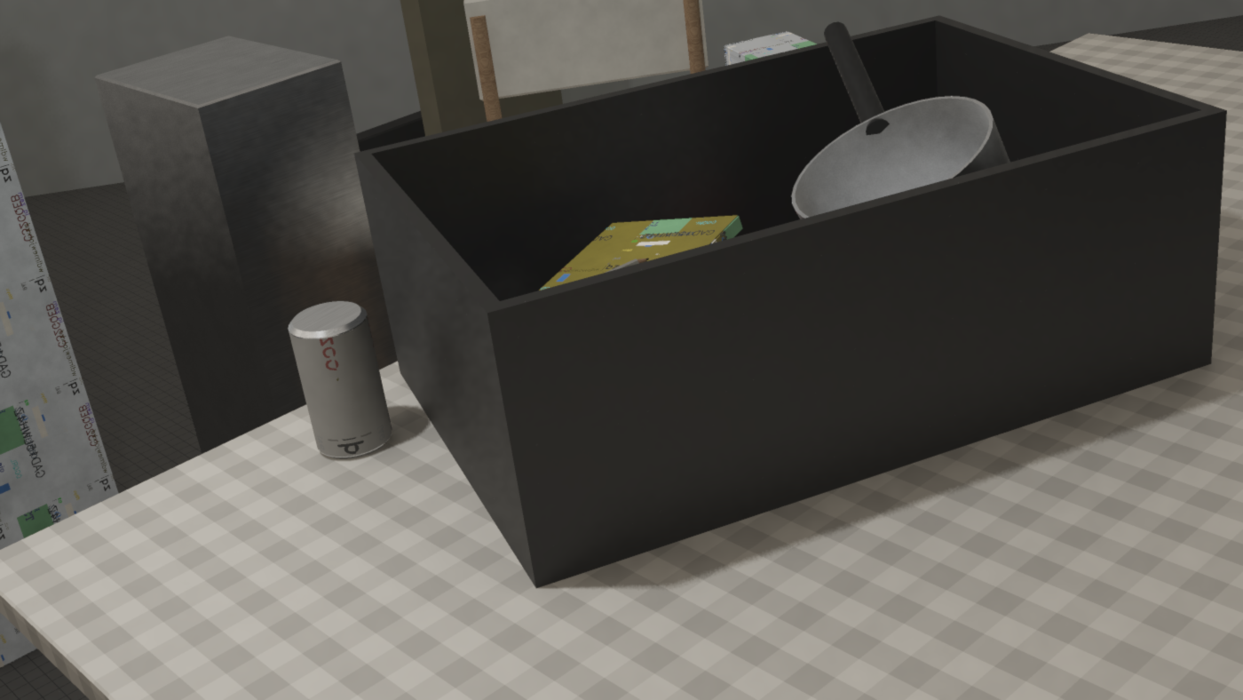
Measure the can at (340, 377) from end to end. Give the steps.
Actual size ≈ 13.4 cm
Opposite edges: (323, 303), (360, 457)
Apparent size = √((360 - 323)² + (457 - 303)²) = 158 px
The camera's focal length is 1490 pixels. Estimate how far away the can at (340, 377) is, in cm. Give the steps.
Depth = focal length · actual size / apparent size = 1490 · 13.4 / 158 = 126.4 cm
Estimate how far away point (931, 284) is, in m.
1.100
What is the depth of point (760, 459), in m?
1.101
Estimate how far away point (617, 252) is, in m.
1.267
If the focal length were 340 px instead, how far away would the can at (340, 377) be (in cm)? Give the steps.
Depth = focal length · actual size / apparent size = 340 · 13.4 / 158 = 28.8 cm
